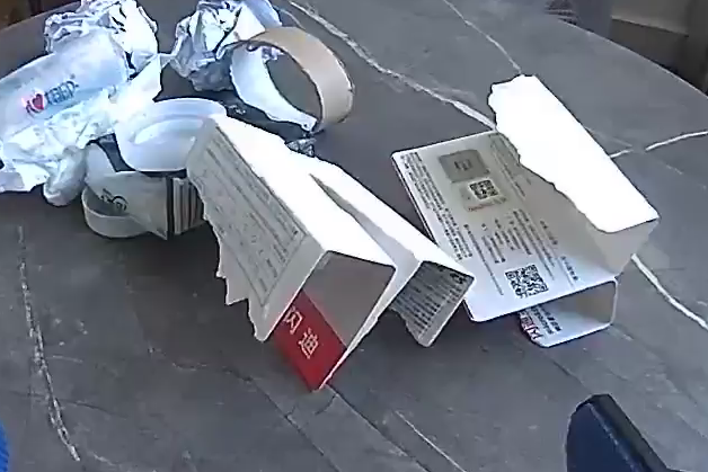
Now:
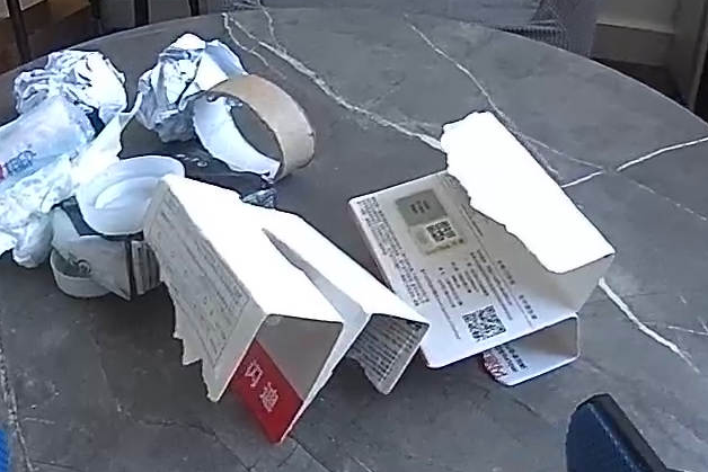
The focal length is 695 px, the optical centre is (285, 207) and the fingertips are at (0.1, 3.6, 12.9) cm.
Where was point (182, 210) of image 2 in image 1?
[231, 147]
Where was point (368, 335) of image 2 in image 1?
[413, 285]
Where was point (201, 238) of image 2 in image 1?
[252, 175]
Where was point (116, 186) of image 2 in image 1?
[155, 126]
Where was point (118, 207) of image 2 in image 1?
[159, 146]
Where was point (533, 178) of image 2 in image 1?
[580, 141]
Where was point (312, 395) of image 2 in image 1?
[355, 343]
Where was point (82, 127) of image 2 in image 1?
[123, 65]
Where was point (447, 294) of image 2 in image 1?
[490, 250]
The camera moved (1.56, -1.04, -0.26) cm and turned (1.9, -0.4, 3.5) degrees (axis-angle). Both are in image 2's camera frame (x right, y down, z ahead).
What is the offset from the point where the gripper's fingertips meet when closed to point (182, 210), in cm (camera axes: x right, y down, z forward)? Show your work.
Match in image 1: (231, 147)
Lens distortion: small
Corrected for the turn = (231, 147) rotated by (-1.9, 0.4, -3.5) degrees = (233, 173)
Parallax in x = 233 - 182 = 51 px
Pixels from centre = 233 - 285 = -52 px
Depth = (focal length * move right - pixels from centre * move ahead) / parallax = (695 * 1.56 - (-52) * (-0.26)) / 51 = (1084.2 - 13.52) / 51 = 1070.68 / 51 = 21.0 cm
Right of the camera = (x - centre x) * depth / focal length = (182 - 285) * 21.0 / 695 = -3.1 cm
Down from the camera = (y - centre y) * depth / focal length = (210 - 207) * 21.0 / 695 = 0.1 cm
From the fingertips = (right, down, depth) - fingertips = (-3.1, 0.1, 21.0) - (0.1, 3.6, 12.9) = (-3.2, -3.5, 8.1) cm
Would closing now pinch that exact spot? no
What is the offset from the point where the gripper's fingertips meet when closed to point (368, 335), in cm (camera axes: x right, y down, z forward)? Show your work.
Match in image 1: (413, 285)
Lens distortion: small
Corrected for the turn = (413, 285) rotated by (-1.9, 0.4, -3.5) degrees = (424, 300)
Parallax in x = 424 - 368 = 56 px
Pixels from centre = 424 - 285 = 139 px
Depth = (focal length * move right - pixels from centre * move ahead) / parallax = (695 * 1.56 - 139 * (-0.26)) / 56 = (1084.2 - (-36.14)) / 56 = 1120.34 / 56 = 20.0 cm
Right of the camera = (x - centre x) * depth / focal length = (368 - 285) * 20.0 / 695 = 2.4 cm
Down from the camera = (y - centre y) * depth / focal length = (335 - 207) * 20.0 / 695 = 3.7 cm
From the fingertips = (right, down, depth) - fingertips = (2.4, 3.7, 20.0) - (0.1, 3.6, 12.9) = (2.3, 0.1, 7.1) cm
Would closing now pinch that exact spot? no
